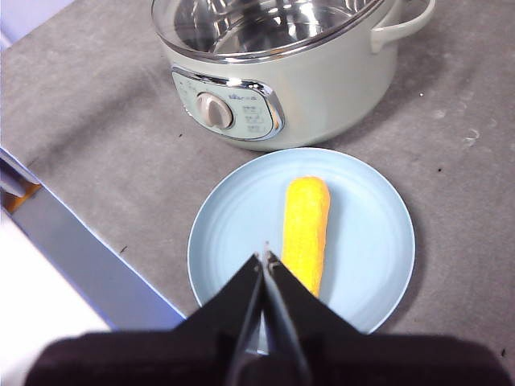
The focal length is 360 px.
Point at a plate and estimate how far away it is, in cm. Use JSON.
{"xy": [371, 236], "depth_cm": 32.7}
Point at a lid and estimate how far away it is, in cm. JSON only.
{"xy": [228, 31], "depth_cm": 45.5}
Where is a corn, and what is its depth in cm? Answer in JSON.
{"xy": [308, 199], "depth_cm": 32.5}
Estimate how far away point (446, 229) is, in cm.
32.2
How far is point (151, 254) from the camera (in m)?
0.372
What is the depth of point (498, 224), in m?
0.314
